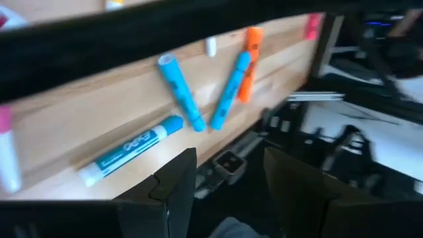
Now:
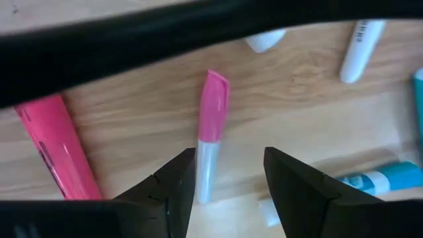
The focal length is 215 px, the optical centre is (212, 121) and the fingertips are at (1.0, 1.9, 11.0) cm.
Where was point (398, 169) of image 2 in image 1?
[170, 120]
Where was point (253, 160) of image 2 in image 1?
[61, 140]
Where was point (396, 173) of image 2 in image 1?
[170, 123]
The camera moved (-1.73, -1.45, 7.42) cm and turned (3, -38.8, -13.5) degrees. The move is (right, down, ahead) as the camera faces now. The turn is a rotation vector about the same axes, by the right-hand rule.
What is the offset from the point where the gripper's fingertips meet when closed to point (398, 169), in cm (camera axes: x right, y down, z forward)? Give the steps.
Same point in image 1: (170, 120)
Lens distortion: small
With the camera's turn undone = (170, 120) rotated by (-3, 38.8, 13.5) degrees = (324, 140)
Disparity in x = 324 - 398 = -74 px
Pixels from centre = 324 - 212 = 112 px
Depth = (focal length * move right - pixels from centre * move ahead) / disparity = (215 * (-1.73) - 112 * 7.42) / (-74) = (-371.95 - 831.04) / (-74) = -1202.99 / (-74) = 16.3 cm
Right of the camera ~ 14.3 cm
Down from the camera ~ 3.7 cm
From the fingertips = (right, down, depth) - fingertips = (14.3, 3.7, 16.3) - (1.0, 1.9, 11.0) = (13.3, 1.8, 5.3) cm
Is that point where the fingertips would close? no
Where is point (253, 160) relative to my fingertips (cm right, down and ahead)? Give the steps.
Same point in image 1: (61, 140)
Lens distortion: small
With the camera's turn undone = (61, 140) rotated by (-3, 38.8, 13.5) degrees = (223, 133)
Disparity in x = 223 - 253 = -30 px
Pixels from centre = 223 - 212 = 11 px
Depth = (focal length * move right - pixels from centre * move ahead) / disparity = (215 * (-1.73) - 11 * 7.42) / (-30) = (-371.95 - 81.62) / (-30) = -453.57 / (-30) = 15.1 cm
Right of the camera = (x - centre x) * depth / focal length = (253 - 212) * 15.1 / 215 = 2.9 cm
Down from the camera = (y - centre y) * depth / focal length = (160 - 121) * 15.1 / 215 = 2.7 cm
From the fingertips = (right, down, depth) - fingertips = (2.9, 2.7, 15.1) - (1.0, 1.9, 11.0) = (1.9, 0.8, 4.1) cm
Is that point where the fingertips would close? no
